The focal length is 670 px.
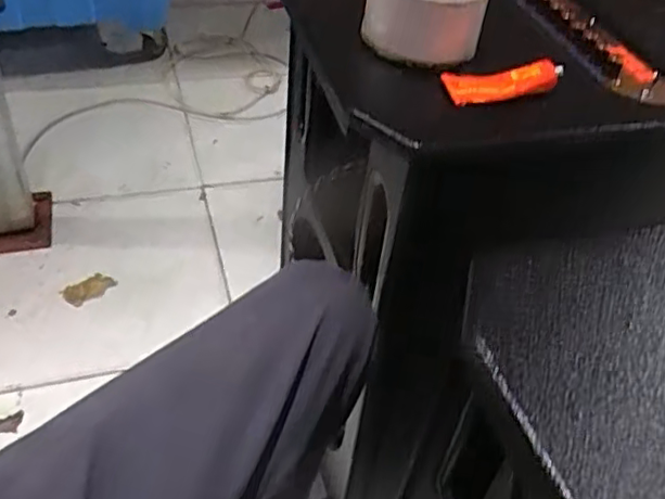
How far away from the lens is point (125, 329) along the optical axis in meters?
1.026

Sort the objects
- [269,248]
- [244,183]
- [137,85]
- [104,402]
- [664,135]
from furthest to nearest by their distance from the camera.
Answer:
[137,85] → [244,183] → [269,248] → [664,135] → [104,402]

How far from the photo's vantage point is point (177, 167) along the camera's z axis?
1.305m

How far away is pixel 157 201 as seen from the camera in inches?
48.36

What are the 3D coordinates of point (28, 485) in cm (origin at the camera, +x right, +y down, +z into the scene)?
(-17.2, 13.3, 39.1)

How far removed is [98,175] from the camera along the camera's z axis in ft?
4.065

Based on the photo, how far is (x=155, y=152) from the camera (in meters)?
1.317

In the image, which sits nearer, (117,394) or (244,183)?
(117,394)

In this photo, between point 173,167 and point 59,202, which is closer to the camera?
point 59,202

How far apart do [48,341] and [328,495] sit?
475 mm

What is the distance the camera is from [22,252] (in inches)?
42.71

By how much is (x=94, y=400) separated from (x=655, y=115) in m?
0.420

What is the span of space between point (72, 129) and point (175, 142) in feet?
0.632

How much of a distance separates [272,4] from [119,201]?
62.0 cm

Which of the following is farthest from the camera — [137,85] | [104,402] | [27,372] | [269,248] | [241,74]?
[241,74]

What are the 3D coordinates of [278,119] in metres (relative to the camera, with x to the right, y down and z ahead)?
(-0.109, -0.260, 1.343)

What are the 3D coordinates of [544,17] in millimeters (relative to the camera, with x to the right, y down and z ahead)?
(188, -206, 584)

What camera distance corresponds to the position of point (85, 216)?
1165mm

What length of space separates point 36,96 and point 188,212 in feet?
1.389

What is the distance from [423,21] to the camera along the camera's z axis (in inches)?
18.69

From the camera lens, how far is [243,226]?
3.875 feet

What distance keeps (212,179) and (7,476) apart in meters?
0.918
